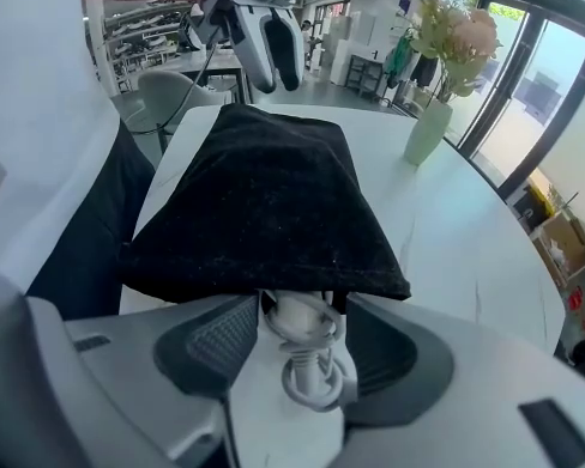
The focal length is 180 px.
Estimate how far from the lens pixel <353, 38> is. Give it in cm. Answer in a sentence. -> Its depth is about 222.1 centimetres.
Let me check the distance from pixel <372, 53> to pixel <353, 38>. Give it in cm. Answer in a sentence. -> They're about 54.1 centimetres apart.
Which is at a greater distance from the camera, pixel <341, 78> or pixel <423, 255>? Answer in a sentence. -> Pixel <341, 78> is further.
Estimate the distance from the camera to pixel <390, 156>. Give it in cm. Tell me briefly. -> Looks like 30.1 centimetres.
At what distance from the camera does pixel <459, 95> appear in cm? Tell me briefly. -> Roughly 16.8 centimetres from the viewpoint.
Estimate the distance that separates pixel <390, 156> and pixel <423, 255>. Give it in cm. Answer in a sentence. -> They're about 21.1 centimetres apart.
Tell me which of pixel <372, 53> and pixel <405, 202> is more distant from the lens. Answer in a sentence. -> It would be pixel <372, 53>.
What is the distance between pixel <341, 78> and pixel <459, 95>, measured point to point in cm? Tell me briefly. -> Close to 419.8 centimetres.
